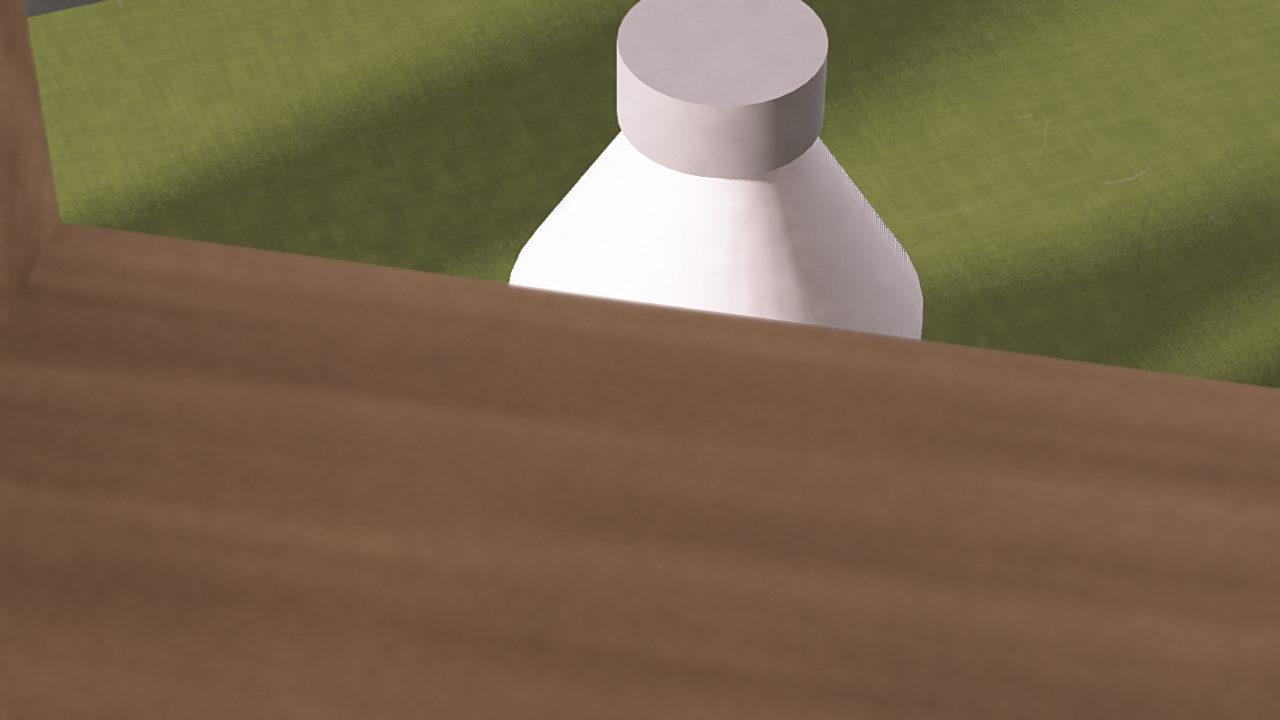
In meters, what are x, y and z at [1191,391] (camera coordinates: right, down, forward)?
(0.047, 0.003, 0.261)

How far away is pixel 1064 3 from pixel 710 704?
1.628ft

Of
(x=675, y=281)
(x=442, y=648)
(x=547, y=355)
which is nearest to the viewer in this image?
(x=442, y=648)

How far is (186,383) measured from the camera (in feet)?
0.86

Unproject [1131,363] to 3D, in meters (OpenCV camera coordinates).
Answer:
(0.100, 0.001, 0.621)

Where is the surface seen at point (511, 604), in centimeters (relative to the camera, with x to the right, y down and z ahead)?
(-1.0, 2.0, 24.3)

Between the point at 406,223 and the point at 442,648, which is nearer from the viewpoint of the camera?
the point at 442,648

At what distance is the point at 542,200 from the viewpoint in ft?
2.16

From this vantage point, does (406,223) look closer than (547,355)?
No

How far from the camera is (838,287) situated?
446 millimetres

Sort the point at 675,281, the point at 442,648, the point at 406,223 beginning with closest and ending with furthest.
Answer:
the point at 442,648
the point at 675,281
the point at 406,223

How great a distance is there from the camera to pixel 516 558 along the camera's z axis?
247 mm

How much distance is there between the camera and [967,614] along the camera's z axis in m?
0.24

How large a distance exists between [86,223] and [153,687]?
0.43 meters

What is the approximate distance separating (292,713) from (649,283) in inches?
8.32

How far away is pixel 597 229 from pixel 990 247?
0.22 metres

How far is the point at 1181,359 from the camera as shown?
622mm

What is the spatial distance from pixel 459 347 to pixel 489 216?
0.39 metres

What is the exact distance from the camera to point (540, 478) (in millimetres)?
253

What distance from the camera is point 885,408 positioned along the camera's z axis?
0.852 feet

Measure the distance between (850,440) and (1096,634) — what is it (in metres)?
0.03

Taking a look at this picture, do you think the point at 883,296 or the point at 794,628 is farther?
the point at 883,296

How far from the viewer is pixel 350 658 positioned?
0.24m
